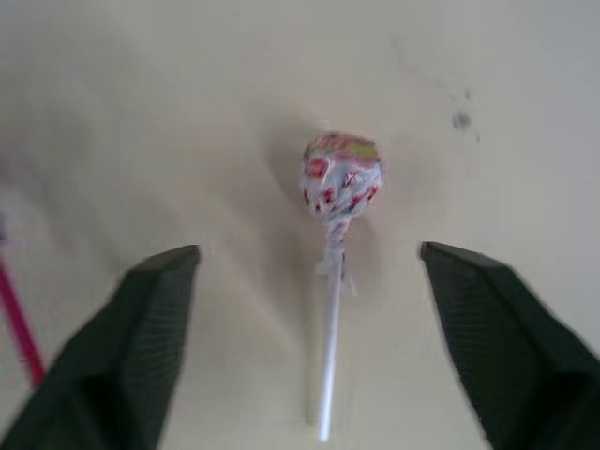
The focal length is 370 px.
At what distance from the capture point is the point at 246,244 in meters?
0.134

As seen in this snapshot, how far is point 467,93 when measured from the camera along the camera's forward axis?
0.513 ft

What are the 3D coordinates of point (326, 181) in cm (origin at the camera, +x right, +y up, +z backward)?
(1.1, 1.4, -12.0)

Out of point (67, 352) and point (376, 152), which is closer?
point (67, 352)

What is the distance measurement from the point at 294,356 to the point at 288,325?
1.0 centimetres

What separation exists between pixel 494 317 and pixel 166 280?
0.210 ft

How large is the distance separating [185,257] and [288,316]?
5.4 cm

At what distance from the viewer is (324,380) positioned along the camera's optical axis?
0.403ft

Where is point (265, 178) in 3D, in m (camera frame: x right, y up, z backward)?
(-0.010, 0.017, -0.140)

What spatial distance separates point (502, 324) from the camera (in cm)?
6.7

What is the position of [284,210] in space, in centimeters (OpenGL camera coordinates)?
(-0.3, 0.5, -13.8)

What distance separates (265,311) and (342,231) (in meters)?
0.039

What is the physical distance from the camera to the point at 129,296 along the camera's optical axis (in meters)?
0.070

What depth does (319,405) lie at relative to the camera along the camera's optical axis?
12.1 cm

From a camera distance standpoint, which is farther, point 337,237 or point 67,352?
point 337,237

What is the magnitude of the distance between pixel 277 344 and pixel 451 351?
0.060m

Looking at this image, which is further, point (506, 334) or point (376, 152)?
point (376, 152)

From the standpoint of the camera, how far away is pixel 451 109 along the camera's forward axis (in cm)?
15.3

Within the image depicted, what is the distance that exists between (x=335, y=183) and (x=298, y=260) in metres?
0.032

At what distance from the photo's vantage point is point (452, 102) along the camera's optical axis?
154 millimetres

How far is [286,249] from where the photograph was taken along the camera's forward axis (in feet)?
0.444
